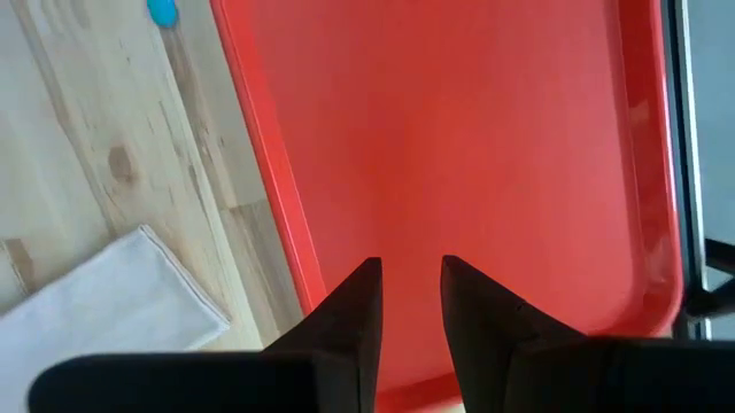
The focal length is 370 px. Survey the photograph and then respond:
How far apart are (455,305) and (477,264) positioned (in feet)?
0.92

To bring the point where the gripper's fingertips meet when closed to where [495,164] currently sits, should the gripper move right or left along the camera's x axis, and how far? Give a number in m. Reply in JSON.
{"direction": "right", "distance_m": 0.098}

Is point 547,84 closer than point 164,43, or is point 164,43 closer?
point 164,43

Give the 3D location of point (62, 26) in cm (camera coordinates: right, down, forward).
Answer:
(-24.5, -14.3, 28.6)

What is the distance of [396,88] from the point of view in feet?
1.04

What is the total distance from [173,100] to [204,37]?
57 mm

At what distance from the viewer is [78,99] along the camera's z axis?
29.5cm

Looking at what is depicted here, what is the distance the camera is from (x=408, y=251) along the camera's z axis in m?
0.34

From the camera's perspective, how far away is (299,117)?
313 millimetres

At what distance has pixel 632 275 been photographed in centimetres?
37.1

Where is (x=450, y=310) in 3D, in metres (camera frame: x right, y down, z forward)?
(0.018, 0.025, 0.091)

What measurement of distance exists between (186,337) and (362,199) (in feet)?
0.68

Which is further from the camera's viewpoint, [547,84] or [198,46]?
[547,84]

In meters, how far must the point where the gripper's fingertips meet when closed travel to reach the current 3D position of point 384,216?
0.23

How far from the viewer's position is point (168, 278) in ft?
1.07

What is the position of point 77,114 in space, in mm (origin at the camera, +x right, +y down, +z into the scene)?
(-243, -78, 297)

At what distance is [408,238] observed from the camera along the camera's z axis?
0.34 metres

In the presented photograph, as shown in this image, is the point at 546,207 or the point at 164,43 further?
the point at 546,207

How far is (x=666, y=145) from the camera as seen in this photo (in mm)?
330

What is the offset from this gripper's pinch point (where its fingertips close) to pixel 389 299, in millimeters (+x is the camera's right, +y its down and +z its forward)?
(2, 67, 241)

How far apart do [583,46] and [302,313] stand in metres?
0.35

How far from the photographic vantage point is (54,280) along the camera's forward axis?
0.32 meters

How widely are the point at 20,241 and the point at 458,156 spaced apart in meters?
0.38

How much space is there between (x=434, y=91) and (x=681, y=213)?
10.45 inches

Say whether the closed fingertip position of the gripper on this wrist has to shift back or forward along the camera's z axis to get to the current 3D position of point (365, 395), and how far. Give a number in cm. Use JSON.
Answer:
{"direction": "back", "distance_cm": 4.0}
